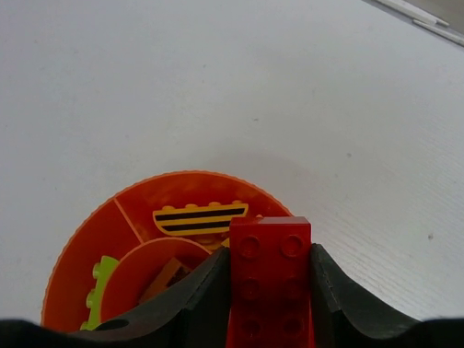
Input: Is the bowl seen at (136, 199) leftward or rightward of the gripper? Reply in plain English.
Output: Aligning the TCP with the bowl seen at (136, 199) requires a shift to the left.
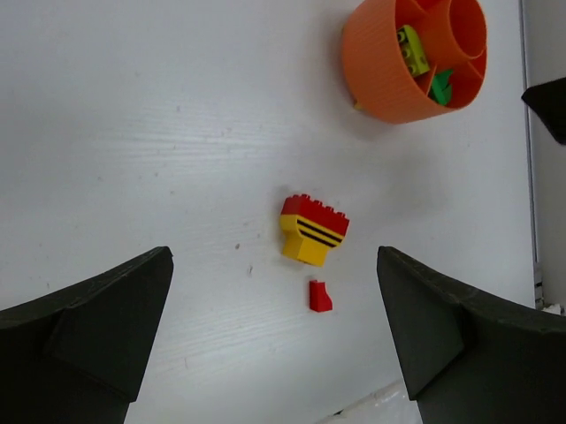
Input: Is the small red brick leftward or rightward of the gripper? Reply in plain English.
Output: Aligning the TCP with the small red brick requires a shift to the right.
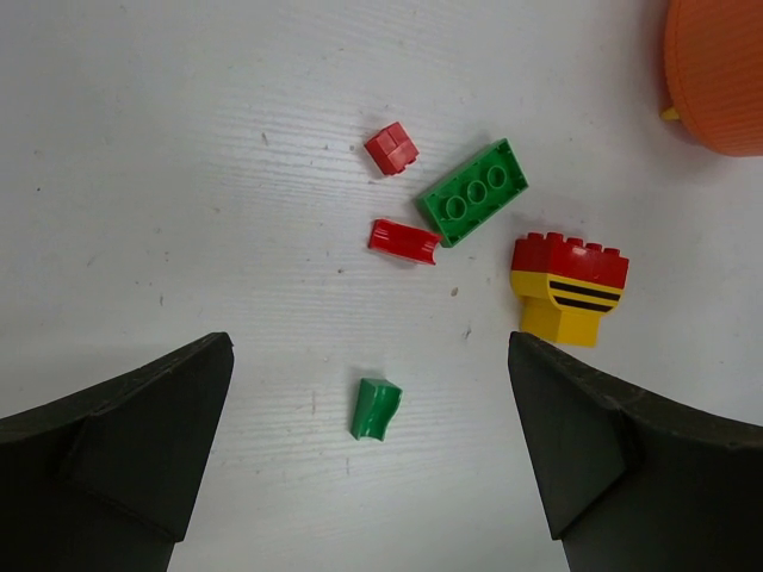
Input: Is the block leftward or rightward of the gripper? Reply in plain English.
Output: Aligning the TCP with the block requires a shift to the right.
